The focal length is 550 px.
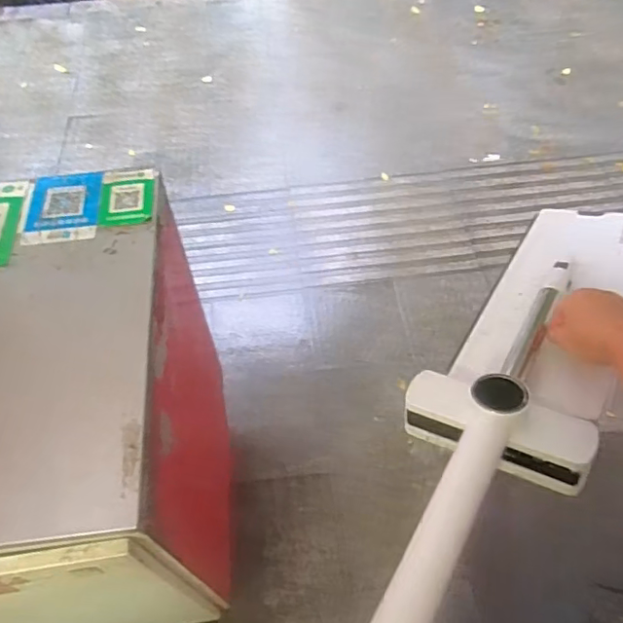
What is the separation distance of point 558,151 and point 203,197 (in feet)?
5.030

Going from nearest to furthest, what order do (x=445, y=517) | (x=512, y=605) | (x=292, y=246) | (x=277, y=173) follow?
(x=445, y=517) → (x=512, y=605) → (x=292, y=246) → (x=277, y=173)

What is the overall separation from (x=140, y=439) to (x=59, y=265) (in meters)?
0.319

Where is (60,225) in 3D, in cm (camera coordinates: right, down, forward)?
(-39.0, -13.4, 86.1)

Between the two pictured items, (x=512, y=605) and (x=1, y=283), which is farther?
(x=512, y=605)

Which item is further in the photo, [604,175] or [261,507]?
[604,175]

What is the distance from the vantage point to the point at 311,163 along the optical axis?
2.305 meters

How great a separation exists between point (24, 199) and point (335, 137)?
1.694 meters

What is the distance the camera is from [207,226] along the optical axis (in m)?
2.115

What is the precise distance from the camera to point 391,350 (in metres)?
1.757

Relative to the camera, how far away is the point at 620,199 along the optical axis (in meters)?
2.158

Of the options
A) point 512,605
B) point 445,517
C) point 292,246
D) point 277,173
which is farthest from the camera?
point 277,173

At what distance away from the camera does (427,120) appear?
97.27 inches

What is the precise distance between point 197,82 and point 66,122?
0.647 m

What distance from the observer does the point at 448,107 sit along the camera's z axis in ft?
8.242

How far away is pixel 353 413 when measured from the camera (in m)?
1.532

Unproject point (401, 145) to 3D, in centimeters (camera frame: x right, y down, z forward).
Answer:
(38.7, -71.4, 237.8)

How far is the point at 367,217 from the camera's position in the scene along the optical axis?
7.006 ft

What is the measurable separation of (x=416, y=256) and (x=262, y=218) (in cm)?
60.9

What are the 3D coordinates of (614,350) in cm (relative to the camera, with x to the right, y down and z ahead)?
(23.7, 3.1, 43.3)

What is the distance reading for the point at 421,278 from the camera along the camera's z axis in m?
1.926

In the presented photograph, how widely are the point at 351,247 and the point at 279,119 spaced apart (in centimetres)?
82.8

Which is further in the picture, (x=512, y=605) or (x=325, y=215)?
(x=325, y=215)
